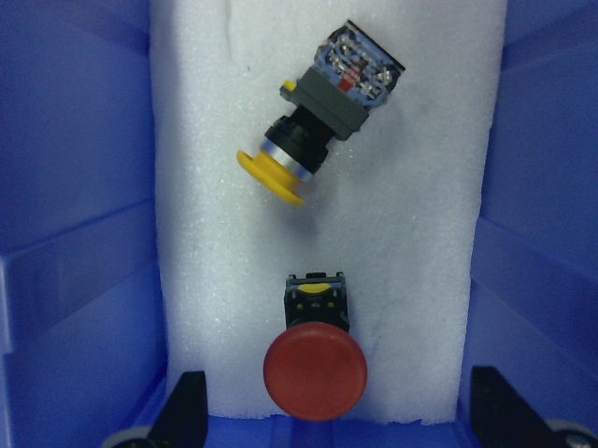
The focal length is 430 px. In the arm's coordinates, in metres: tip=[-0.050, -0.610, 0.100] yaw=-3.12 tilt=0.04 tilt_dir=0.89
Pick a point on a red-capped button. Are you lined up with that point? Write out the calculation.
Red-capped button: at (315, 376)
Going straight down, the gripper lands at: (335, 380)
Offset right in the image ≈ -0.008 m
Offset up in the image ≈ 0.004 m
Image right, in the arm's axes = (cos(yaw), sin(yaw)) = (cos(-3.12), sin(-3.12)) = (-1.000, -0.022)
Image up, in the arm's axes = (-sin(yaw), cos(yaw)) = (0.022, -1.000)
Move = offset right × image right + offset up × image up = -0.008 × (-1.000, -0.022) + 0.004 × (0.022, -1.000) = (0.008, -0.004) m
Target = tip + move = (-0.050, -0.610) + (0.008, -0.004) = (-0.042, -0.614) m
Length of the move = √(0.008² + (-0.004)²) = 0.009 m
Lined up (within 0.02 m)? 0.009 < 0.02, so yes
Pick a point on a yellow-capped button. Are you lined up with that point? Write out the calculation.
Yellow-capped button: at (317, 140)
Going straight down, the gripper lands at: (335, 380)
Offset right in the image ≈ -0.006 m
Offset up in the image ≈ 0.090 m
Image right, in the arm's axes = (cos(yaw), sin(yaw)) = (cos(-3.12), sin(-3.12)) = (-1.000, -0.022)
Image up, in the arm's axes = (-sin(yaw), cos(yaw)) = (0.022, -1.000)
Move = offset right × image right + offset up × image up = -0.006 × (-1.000, -0.022) + 0.090 × (0.022, -1.000) = (0.008, -0.090) m
Target = tip + move = (-0.050, -0.610) + (0.008, -0.090) = (-0.042, -0.700) m
Length of the move = √(0.008² + (-0.090)²) = 0.090 m
Lined up (within 0.02 m)? 0.090 ≥ 0.02, so no
